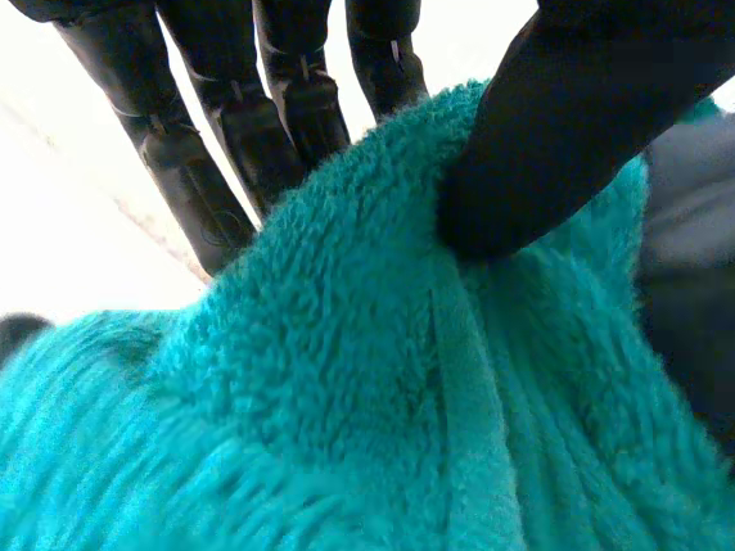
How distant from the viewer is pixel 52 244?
1.208 ft

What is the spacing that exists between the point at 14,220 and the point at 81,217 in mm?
47

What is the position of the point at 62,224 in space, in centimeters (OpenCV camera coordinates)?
(-23.6, -4.0, 38.7)

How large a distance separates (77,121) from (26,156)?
2.24 inches

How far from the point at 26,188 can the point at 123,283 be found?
0.360 ft

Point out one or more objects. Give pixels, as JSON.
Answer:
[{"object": "teal fleece", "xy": [339, 410]}]

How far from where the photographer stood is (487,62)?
453 millimetres

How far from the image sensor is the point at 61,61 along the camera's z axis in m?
0.436

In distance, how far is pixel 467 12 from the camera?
44.7cm

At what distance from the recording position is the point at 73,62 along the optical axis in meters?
0.439

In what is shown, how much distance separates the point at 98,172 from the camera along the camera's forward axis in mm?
445

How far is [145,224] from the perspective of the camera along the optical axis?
1.481ft

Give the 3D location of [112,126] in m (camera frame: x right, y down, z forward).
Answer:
(-0.227, -0.133, 0.444)

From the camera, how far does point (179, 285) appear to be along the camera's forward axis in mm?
413
